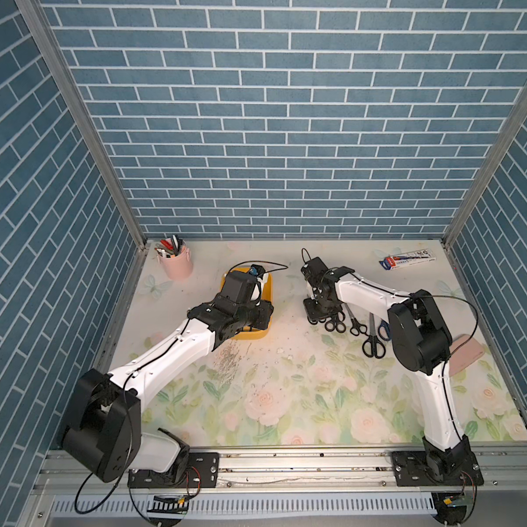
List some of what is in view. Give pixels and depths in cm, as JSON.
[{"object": "blue white toothpaste box", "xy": [412, 258], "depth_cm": 116.2}, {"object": "pink metal pen holder", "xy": [179, 268], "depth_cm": 109.2}]
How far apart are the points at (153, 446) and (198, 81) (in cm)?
84.2
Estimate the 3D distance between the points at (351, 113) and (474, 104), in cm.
33.3
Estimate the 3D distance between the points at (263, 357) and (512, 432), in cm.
66.5
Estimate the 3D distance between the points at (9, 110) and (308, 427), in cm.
97.2
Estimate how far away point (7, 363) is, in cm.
66.0
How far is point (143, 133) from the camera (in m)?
0.942
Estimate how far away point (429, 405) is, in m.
0.627
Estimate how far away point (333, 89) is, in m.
0.854
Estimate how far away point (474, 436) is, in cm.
80.9
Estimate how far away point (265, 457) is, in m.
0.786
